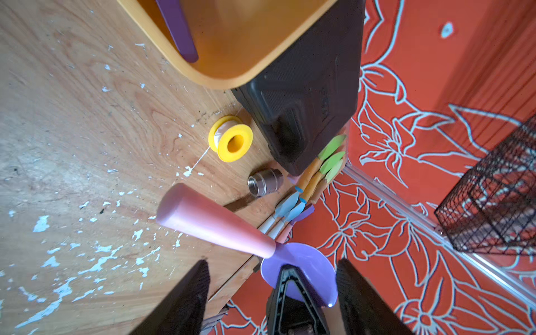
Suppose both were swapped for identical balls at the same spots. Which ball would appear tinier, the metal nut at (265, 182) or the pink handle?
The metal nut

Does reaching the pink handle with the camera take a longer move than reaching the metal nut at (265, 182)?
No

